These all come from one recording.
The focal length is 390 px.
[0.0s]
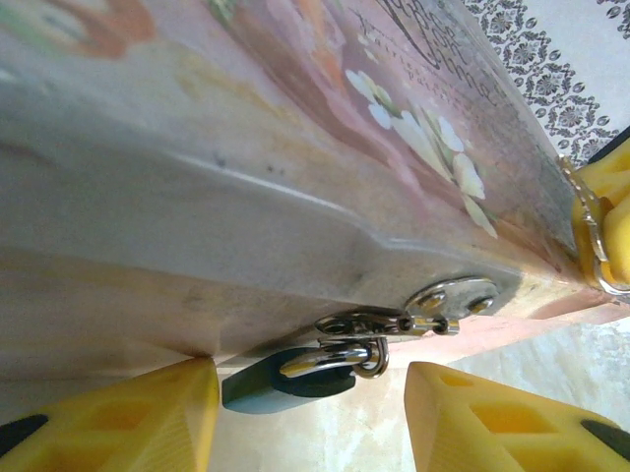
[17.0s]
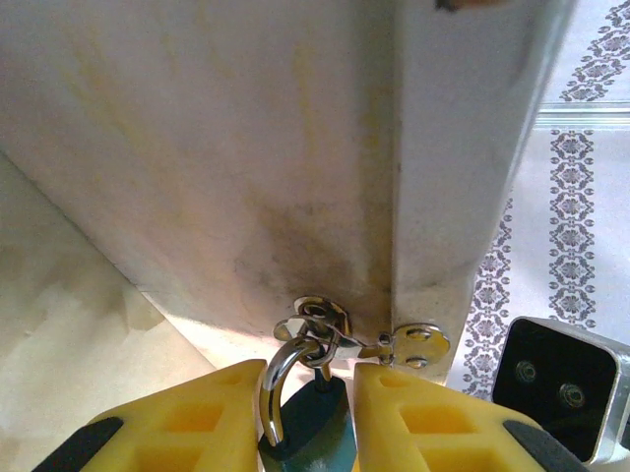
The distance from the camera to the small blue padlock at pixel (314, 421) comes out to 8.6 centimetres.
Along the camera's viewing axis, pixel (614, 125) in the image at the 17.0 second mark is 71.5 centimetres out.
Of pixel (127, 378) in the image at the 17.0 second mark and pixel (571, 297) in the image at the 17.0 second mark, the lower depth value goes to pixel (127, 378) in the image at the 17.0 second mark.
